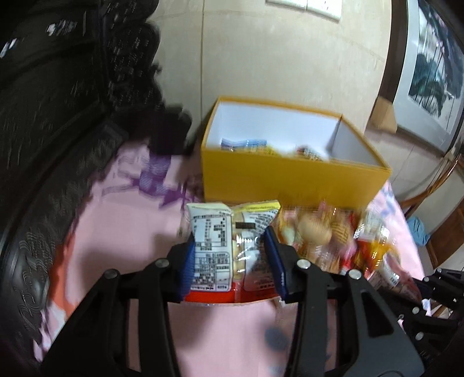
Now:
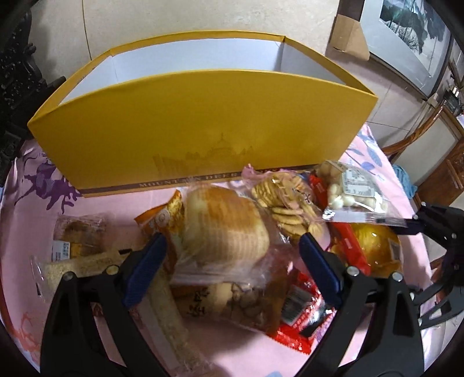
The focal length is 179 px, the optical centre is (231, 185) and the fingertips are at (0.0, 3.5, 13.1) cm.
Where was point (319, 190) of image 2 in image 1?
[353, 222]
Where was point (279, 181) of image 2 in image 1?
[336, 212]
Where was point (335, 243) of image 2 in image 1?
[359, 249]
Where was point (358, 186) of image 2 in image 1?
[373, 222]
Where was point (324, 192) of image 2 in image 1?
[356, 223]
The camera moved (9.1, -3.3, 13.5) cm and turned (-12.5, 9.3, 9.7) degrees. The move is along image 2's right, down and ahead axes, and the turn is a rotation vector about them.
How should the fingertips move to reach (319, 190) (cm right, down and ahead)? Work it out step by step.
Match in image 1: (353, 222)
Lens distortion: too large to triangulate
Depth ≈ 14.9 cm
Right of the camera ≈ 8.0 cm
Down from the camera ≈ 0.5 cm
From the fingertips = (right, down, depth) − fingertips = (8.0, 0.5, 14.9) − (0.0, 3.5, 13.1) = (8.0, -3.0, 1.8) cm
Is that point where the fingertips would close? no
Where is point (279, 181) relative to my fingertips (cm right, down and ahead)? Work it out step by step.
Match in image 1: (336, 212)
Lens distortion: too large to triangulate
Depth ≈ 14.0 cm
Right of the camera = (x − centre x) × depth ÷ focal length = (279 − 231) × 14.0 ÷ 179 = 3.8 cm
Down from the camera = (y − centre y) × depth ÷ focal length = (181 − 185) × 14.0 ÷ 179 = -0.3 cm
From the fingertips = (right, down, depth) − fingertips = (3.8, -0.3, 14.0) − (0.0, 3.5, 13.1) = (3.8, -3.8, 0.9) cm
Is that point where the fingertips would close? no
